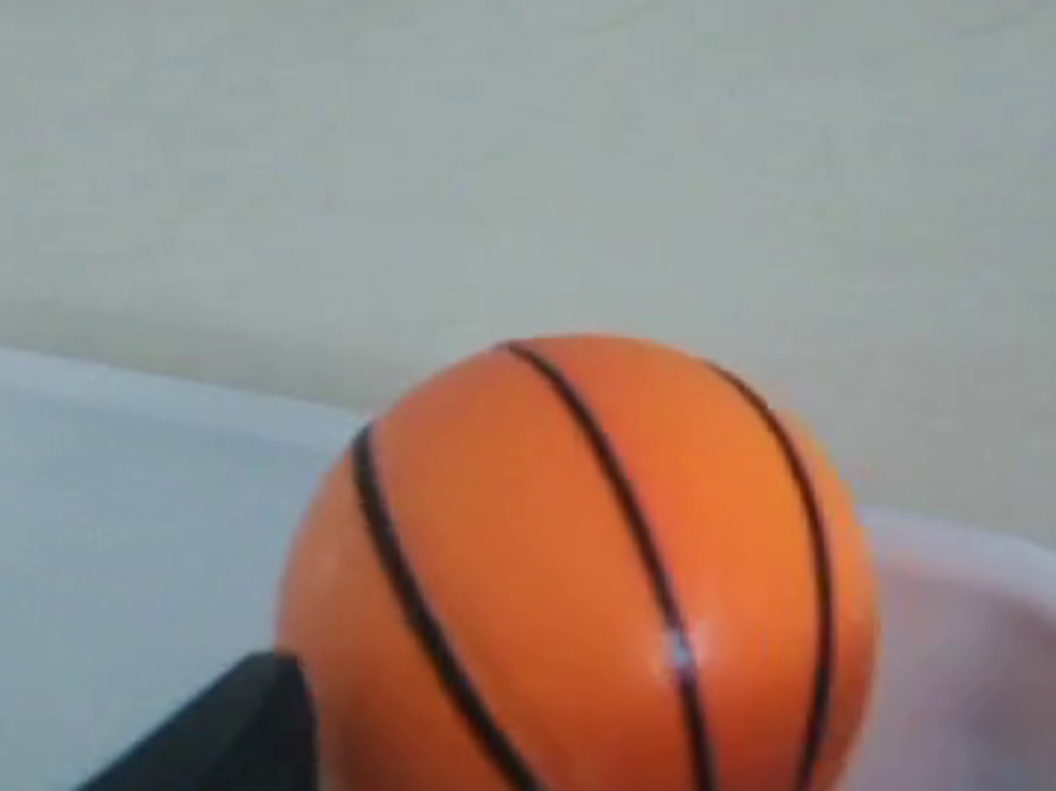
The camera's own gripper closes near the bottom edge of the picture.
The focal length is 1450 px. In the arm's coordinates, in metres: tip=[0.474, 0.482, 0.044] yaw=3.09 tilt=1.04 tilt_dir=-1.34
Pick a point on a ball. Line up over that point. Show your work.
Ball: pixel (580, 610)
Spot straight below the gripper: (709, 759)
Gap right in the image ≈ -0.001 m
Gap up in the image ≈ 0.003 m
Image right, in the arm's axes = (cos(yaw), sin(yaw)) = (cos(3.09), sin(3.09)) = (-0.999, 0.052)
Image up, in the arm's axes = (-sin(yaw), cos(yaw)) = (-0.052, -0.999)
Move = gap right × image right + gap up × image up = -0.001 × (-0.999, 0.052) + 0.003 × (-0.052, -0.999) = (0.001, -0.003) m
Goal = tip + move = (0.474, 0.482) + (0.001, -0.003) = (0.475, 0.479) m
Distance to move = √(0.001² + (-0.003)²) = 0.003 m
Lined up to begin with (within 0.02 m)? 0.003 < 0.02, so yes
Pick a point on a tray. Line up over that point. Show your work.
Tray: pixel (30, 548)
Spot straight below the gripper: (709, 759)
Gap right in the image ≈ -0.136 m
Gap up in the image ≈ 0.067 m
Image right, in the arm's axes = (cos(yaw), sin(yaw)) = (cos(3.09), sin(3.09)) = (-0.999, 0.052)
Image up, in the arm's axes = (-sin(yaw), cos(yaw)) = (-0.052, -0.999)
Move = gap right × image right + gap up × image up = -0.136 × (-0.999, 0.052) + 0.067 × (-0.052, -0.999) = (0.132, -0.074) m
Goal = tip + move = (0.474, 0.482) + (0.132, -0.074) = (0.606, 0.408) m
Distance to move = √(0.132² + (-0.074)²) = 0.151 m
Lined up to begin with (within 0.02 m)? 0.151 ≥ 0.02, so no
